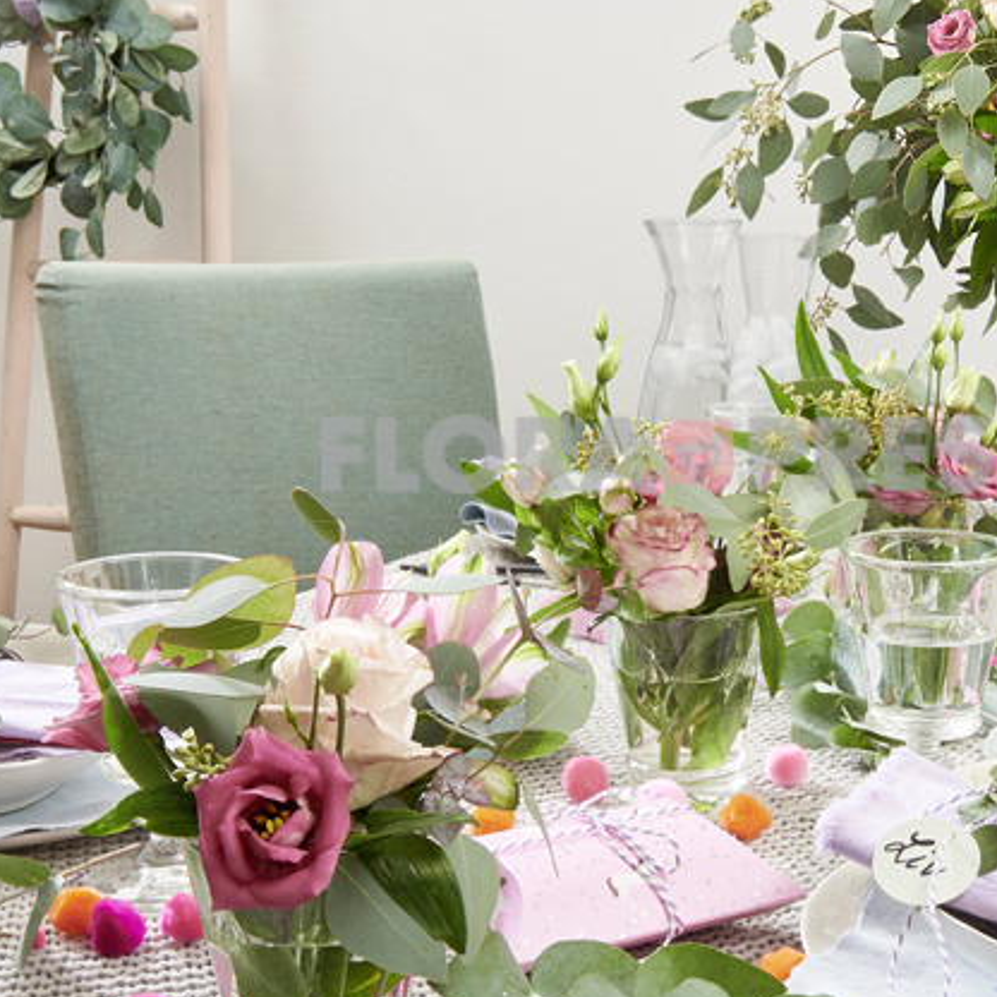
Q: Any idea how wide the clear drinking glass at (x=111, y=629) is?
A: 8.4 centimeters
Q: What is the true length of the clear drinking glass at (x=111, y=629), not its size in pixels?
A: 16.1 centimeters
